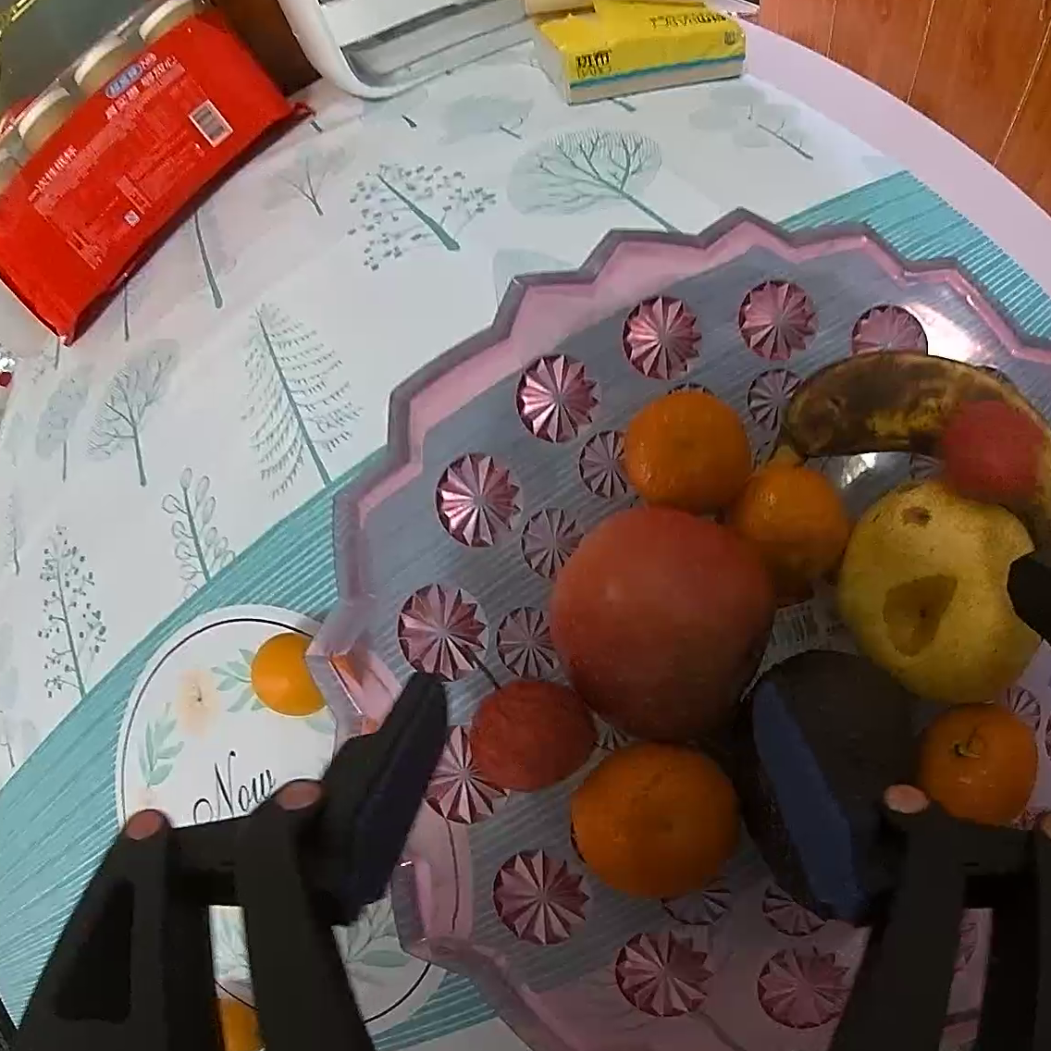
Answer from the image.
(1) If the robot picked up the yellow pear @ [933, 598], which horizontal direction would it need to carry it to reach the small dark red fruit @ [530, 736]?
Solution: left
(2) Quick check: is the big red apple @ [660, 621] too wide for fingers that open to 3.8 inches? Reply YES or NO.
Solution: NO
(3) in the photo, does the pink scalloped fruit tray @ [451, 394] have to go down or up to get to the white plate @ [174, 746]?
Solution: down
(4) When the white plate @ [174, 746] is moved over to the big red apple @ [660, 621], does it end up farther from the camera or closer to it?
Solution: closer
(5) in this photo, which way does the pink scalloped fruit tray @ [451, 394] have to slide to end up at the small orange @ [285, 676]: right or left?
Solution: left
